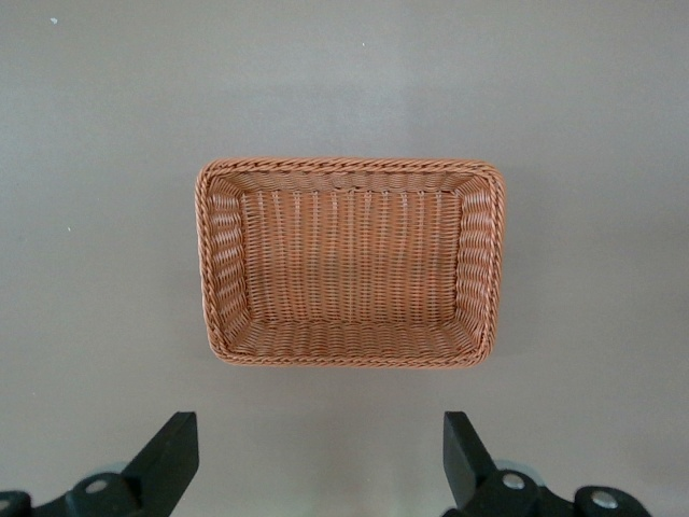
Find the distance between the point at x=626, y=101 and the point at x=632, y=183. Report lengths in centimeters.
9.8cm
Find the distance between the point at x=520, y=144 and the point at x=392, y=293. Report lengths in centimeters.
24.1cm
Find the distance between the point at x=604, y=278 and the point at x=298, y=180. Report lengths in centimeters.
41.0cm
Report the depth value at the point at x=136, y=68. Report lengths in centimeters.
49.1cm
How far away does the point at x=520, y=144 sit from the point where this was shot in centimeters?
50.4cm
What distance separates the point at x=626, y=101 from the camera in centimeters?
49.1cm
